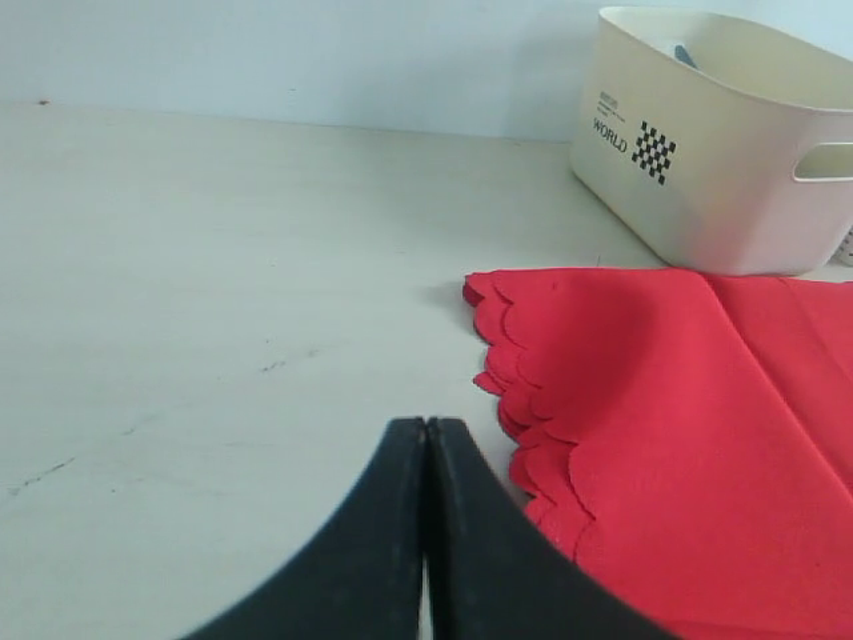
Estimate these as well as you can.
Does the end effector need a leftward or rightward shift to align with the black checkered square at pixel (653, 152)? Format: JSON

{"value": "right"}

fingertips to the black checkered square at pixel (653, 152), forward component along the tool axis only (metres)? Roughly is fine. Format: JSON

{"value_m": 0.41}

